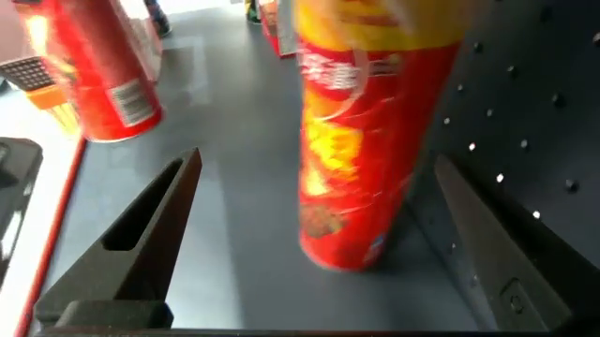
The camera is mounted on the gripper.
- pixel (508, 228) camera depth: 8.3 centimeters
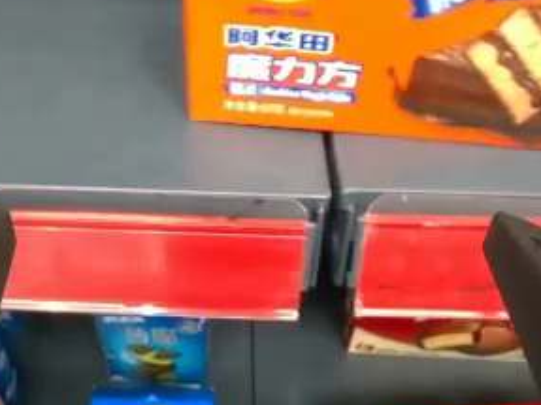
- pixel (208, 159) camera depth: 22.9 centimeters
